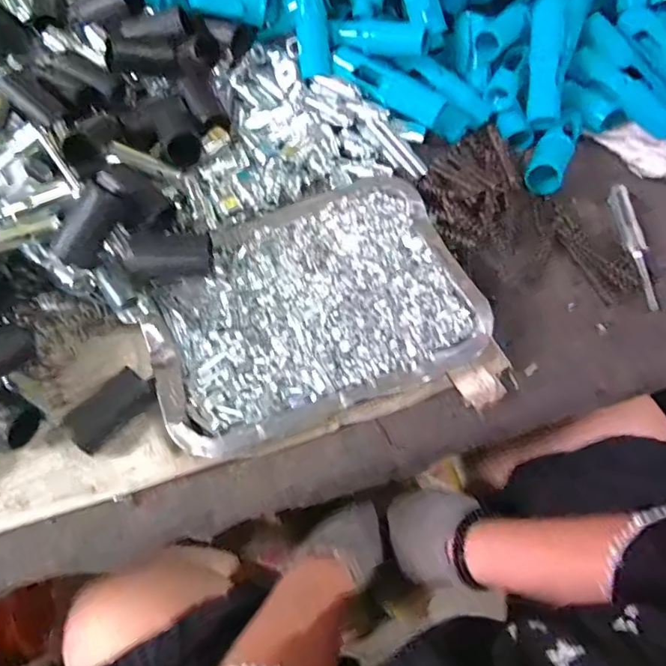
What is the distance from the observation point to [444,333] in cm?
40.7

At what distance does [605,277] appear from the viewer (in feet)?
1.50

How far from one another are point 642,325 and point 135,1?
55.8cm

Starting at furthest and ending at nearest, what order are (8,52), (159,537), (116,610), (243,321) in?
(8,52) → (116,610) → (243,321) → (159,537)

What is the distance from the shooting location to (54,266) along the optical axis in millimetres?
406

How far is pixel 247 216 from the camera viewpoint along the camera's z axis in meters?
0.45

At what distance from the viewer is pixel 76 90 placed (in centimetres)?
47.2

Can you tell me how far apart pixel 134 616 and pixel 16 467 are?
7.10 inches

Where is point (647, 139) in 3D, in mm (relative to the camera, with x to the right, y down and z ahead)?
(313, -194, 537)

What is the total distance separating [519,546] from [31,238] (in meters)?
0.47

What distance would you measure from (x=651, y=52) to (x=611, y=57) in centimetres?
3.5

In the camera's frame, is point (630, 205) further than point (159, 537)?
Yes

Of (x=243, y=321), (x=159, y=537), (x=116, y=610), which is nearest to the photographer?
(x=159, y=537)

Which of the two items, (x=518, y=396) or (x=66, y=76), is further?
(x=66, y=76)

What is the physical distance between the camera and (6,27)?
0.51 metres

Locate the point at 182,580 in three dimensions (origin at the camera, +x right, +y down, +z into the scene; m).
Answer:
(-0.143, 0.233, 0.500)

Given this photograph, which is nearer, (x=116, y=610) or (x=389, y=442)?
(x=389, y=442)

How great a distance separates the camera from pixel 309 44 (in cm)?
51.4

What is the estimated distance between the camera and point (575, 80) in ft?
1.76

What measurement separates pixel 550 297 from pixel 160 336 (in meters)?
0.32

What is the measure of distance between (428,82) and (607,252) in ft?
0.79

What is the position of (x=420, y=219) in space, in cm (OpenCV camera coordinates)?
(7.5, -9.9, 45.7)

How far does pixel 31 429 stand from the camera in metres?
0.38
